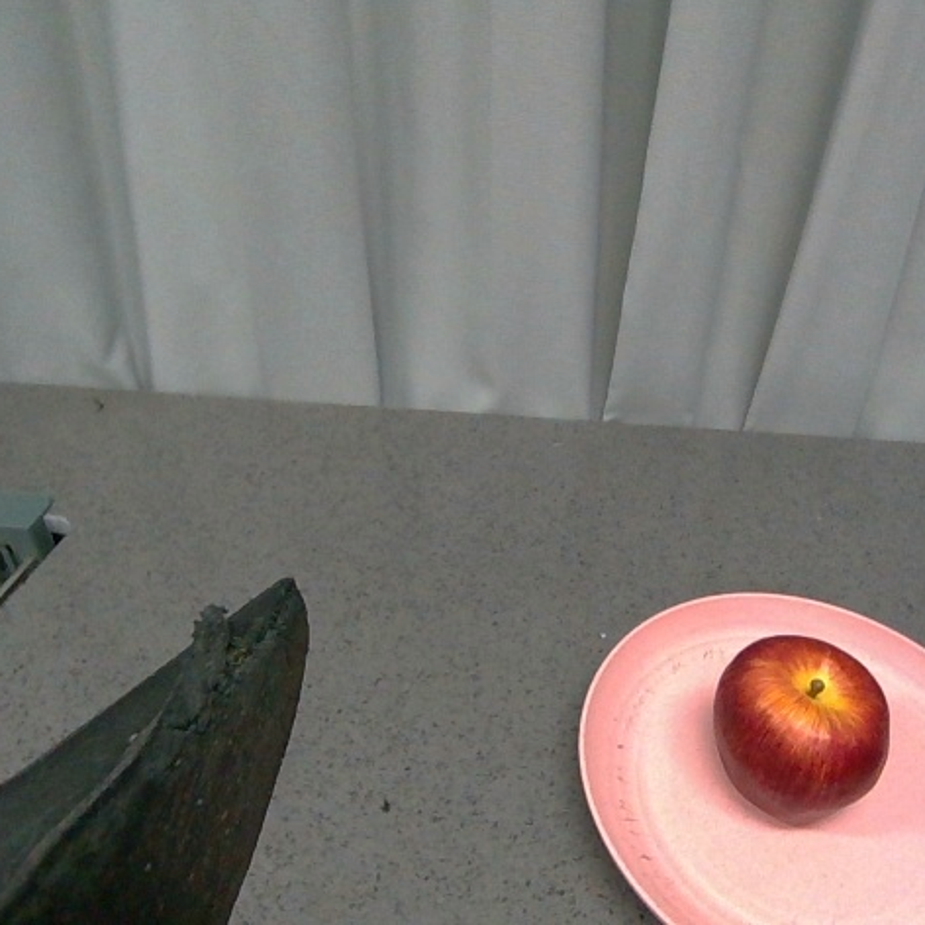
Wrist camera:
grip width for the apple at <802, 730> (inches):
3.0
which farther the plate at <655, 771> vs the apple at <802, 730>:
plate
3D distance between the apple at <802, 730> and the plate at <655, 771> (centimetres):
8.6
